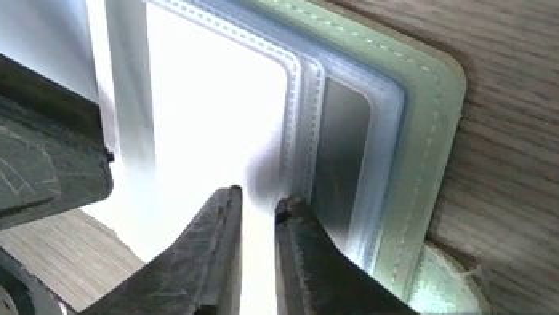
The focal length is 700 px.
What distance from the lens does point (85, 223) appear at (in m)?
0.258

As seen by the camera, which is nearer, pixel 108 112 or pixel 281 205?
pixel 281 205

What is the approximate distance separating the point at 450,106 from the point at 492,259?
32 millimetres

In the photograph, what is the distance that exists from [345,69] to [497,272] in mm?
47

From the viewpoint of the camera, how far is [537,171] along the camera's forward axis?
0.371ft

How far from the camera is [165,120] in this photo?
16.3cm

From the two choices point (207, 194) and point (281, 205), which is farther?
point (207, 194)

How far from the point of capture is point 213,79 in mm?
145

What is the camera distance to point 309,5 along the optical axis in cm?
12.7

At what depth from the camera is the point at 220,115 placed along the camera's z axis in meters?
0.150

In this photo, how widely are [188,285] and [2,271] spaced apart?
0.968 ft

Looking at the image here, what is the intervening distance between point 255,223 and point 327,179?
0.029 metres

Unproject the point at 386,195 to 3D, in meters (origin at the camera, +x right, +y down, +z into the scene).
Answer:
(0.021, 0.007, 0.134)

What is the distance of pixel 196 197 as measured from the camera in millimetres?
172

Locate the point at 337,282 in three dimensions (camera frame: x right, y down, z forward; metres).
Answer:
(0.008, 0.017, 0.094)

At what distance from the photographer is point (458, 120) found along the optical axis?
0.118 metres

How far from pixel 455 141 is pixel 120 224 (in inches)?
4.74

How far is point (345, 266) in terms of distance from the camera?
0.101m

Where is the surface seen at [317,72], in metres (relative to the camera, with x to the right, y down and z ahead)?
(0.007, -0.016, 0.127)
